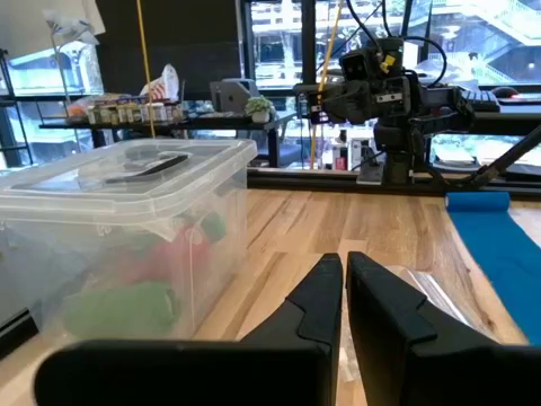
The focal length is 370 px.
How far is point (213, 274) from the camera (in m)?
0.39
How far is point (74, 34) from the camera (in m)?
3.55
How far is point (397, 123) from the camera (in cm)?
69.9
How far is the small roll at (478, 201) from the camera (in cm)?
59.1
